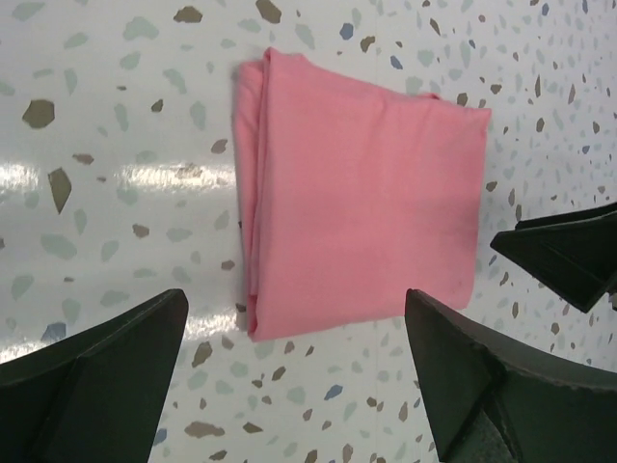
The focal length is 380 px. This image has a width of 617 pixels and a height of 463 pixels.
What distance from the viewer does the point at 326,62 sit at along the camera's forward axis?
1.016 feet

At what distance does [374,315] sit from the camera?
33.8cm

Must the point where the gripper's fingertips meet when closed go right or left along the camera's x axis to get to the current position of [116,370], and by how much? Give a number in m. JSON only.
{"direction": "left", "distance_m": 0.042}

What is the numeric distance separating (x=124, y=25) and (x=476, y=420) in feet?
0.929

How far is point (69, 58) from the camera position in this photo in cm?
22.6

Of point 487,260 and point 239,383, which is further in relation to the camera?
point 487,260

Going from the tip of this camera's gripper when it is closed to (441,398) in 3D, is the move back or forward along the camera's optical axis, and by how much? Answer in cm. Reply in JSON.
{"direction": "back", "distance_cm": 4.0}

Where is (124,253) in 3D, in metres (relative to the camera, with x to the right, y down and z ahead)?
(-0.127, 0.012, 0.249)

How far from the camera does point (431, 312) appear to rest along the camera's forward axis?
11.7 cm

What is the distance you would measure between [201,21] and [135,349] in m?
0.241

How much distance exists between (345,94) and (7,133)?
0.233m

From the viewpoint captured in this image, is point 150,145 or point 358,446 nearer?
point 150,145

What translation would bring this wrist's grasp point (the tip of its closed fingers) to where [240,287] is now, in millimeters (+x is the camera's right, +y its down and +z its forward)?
(-49, 17, 141)

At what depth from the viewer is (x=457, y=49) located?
379 millimetres

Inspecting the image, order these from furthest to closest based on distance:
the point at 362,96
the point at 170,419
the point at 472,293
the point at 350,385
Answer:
the point at 472,293
the point at 350,385
the point at 362,96
the point at 170,419

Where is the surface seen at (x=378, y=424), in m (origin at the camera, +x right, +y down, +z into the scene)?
(0.062, 0.187, 0.367)

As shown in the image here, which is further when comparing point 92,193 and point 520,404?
point 92,193

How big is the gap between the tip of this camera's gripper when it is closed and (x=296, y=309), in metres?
0.151

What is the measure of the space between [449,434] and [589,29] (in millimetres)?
603

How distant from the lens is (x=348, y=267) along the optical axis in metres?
0.320

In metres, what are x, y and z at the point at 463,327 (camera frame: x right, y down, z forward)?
(0.040, 0.025, 0.100)

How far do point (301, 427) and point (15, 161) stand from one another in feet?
0.943

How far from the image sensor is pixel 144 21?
0.801ft

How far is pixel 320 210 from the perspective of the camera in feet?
0.997

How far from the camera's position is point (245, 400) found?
29.8 centimetres

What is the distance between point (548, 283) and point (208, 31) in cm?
30.5

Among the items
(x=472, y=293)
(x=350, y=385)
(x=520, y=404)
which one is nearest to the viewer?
(x=520, y=404)
